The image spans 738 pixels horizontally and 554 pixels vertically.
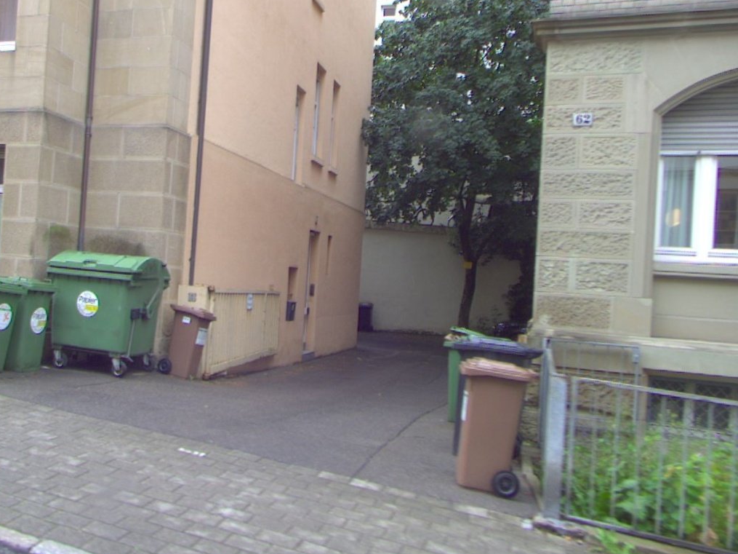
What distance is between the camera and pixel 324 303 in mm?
17327

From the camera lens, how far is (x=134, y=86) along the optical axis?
30.9ft

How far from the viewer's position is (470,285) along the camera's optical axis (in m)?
24.1

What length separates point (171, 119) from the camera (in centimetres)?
940

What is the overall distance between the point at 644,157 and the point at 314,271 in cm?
964

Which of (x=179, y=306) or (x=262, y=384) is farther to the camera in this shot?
(x=262, y=384)

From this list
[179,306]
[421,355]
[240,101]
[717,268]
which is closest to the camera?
[717,268]

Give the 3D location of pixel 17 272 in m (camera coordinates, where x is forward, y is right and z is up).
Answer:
(8.55, -4.46, 0.05)

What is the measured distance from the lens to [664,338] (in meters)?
8.18

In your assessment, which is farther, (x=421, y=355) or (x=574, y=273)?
(x=421, y=355)

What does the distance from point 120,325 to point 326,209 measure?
30.3ft

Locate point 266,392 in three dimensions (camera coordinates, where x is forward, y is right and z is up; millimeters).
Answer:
(9624, -1395, -1502)

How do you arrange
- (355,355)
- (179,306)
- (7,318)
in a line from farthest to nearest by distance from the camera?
1. (355,355)
2. (179,306)
3. (7,318)

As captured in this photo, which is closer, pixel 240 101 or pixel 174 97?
pixel 174 97

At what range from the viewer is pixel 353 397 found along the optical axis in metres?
10.6

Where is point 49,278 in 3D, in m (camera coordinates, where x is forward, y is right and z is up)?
(8.51, -4.00, -0.03)

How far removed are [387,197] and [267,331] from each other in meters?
14.3

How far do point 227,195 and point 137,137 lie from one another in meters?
2.23

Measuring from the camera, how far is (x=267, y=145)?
13174 mm

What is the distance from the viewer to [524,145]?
19527 millimetres

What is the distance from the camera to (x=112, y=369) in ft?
29.1

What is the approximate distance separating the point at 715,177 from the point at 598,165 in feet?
3.87

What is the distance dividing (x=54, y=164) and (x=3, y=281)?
1.75 metres
